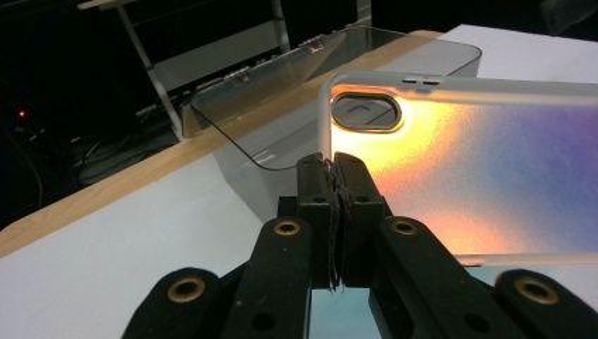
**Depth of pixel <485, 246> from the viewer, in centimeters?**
about 9.9 centimeters

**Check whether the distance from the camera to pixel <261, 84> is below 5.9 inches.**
no

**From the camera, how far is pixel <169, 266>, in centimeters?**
about 26.9 centimeters

